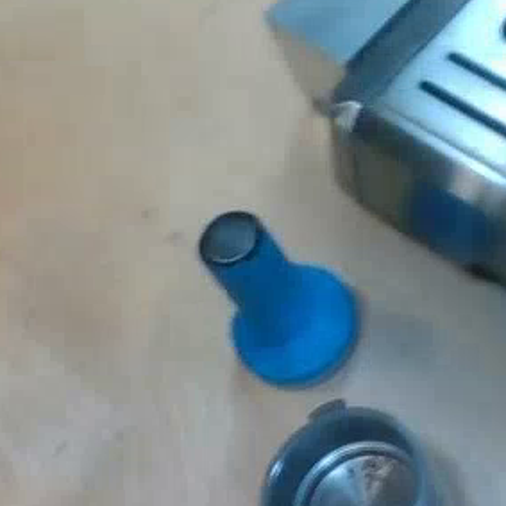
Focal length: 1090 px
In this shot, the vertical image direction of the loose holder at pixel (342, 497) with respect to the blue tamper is down.
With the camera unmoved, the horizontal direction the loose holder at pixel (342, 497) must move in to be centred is left.
